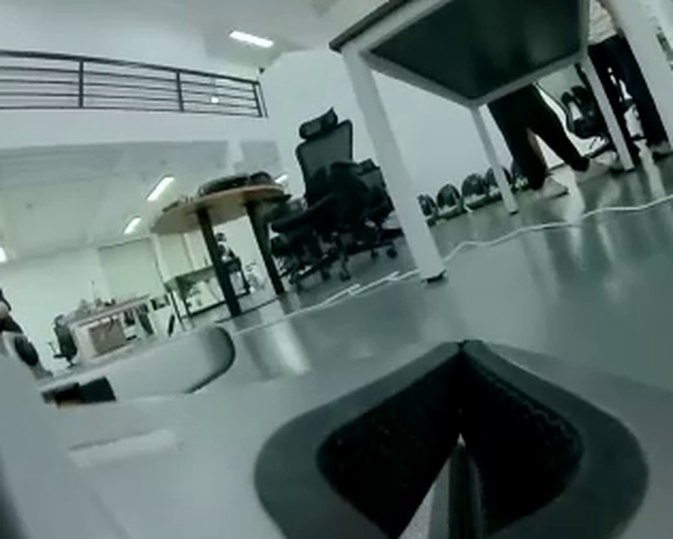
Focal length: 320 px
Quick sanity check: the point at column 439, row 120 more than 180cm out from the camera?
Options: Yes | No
Yes
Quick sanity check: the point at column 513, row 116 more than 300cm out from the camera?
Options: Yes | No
No
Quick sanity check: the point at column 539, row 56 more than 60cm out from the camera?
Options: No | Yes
Yes
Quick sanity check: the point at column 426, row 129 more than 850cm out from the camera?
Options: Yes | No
No
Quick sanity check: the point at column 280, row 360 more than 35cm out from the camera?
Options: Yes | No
Yes
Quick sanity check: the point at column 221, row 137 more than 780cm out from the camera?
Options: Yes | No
No
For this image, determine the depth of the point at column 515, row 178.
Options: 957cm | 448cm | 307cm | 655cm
307cm
